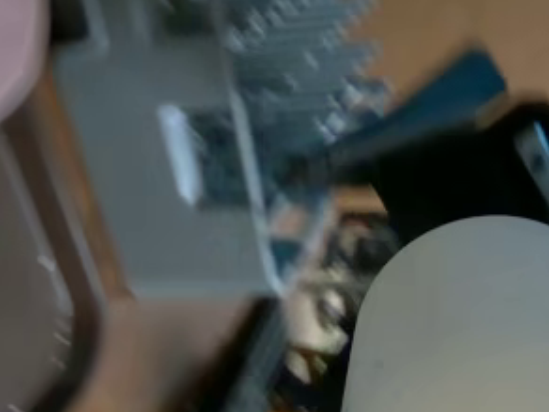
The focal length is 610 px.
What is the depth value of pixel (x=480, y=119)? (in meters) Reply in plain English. I'd estimate 0.208 metres.
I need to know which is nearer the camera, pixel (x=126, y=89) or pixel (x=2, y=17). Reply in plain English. Closer: pixel (x=2, y=17)
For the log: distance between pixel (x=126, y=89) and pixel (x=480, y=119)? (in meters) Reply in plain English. 0.200 metres or so.
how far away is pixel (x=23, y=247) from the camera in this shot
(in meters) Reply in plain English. It's about 0.317 metres away.
